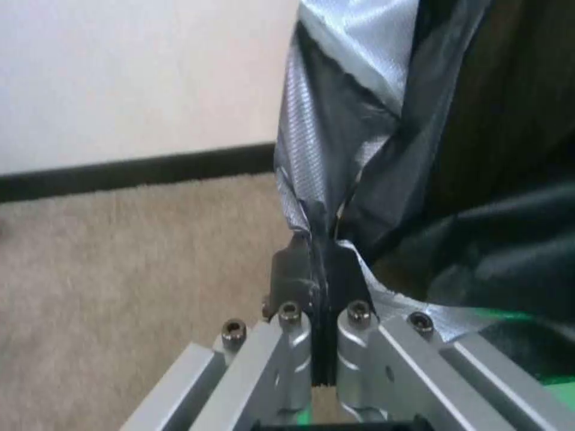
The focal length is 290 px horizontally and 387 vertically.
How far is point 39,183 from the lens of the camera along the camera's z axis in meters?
0.622

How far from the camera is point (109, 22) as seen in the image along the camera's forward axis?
0.461 m

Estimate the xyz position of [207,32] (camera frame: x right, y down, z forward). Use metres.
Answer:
(-0.132, -0.228, 0.476)

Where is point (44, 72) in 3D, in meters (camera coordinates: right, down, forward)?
(-0.421, -0.189, 0.501)

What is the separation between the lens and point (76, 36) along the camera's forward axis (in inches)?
18.51

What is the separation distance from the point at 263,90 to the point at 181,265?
275 millimetres

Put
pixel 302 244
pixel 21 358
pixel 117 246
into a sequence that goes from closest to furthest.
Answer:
pixel 302 244 → pixel 21 358 → pixel 117 246

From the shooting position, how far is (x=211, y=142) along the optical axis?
1.939 ft

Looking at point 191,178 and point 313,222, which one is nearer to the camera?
point 313,222

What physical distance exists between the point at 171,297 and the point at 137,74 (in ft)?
0.974

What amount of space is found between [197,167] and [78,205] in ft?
0.844

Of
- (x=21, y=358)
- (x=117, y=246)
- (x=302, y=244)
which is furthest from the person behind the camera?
(x=117, y=246)

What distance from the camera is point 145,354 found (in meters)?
0.415

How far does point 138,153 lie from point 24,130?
209 mm

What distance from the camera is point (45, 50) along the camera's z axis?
1.576ft

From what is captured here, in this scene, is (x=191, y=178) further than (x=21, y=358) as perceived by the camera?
Yes

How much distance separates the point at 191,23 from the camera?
1.535 feet

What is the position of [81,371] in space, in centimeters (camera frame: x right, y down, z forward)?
(-29.1, 16.1, 40.8)

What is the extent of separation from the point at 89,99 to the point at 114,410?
40.8cm

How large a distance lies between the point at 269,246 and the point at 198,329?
15.4 cm

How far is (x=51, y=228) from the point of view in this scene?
1.897 ft

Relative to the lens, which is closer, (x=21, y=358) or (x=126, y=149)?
(x=21, y=358)

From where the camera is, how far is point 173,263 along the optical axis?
19.99 inches
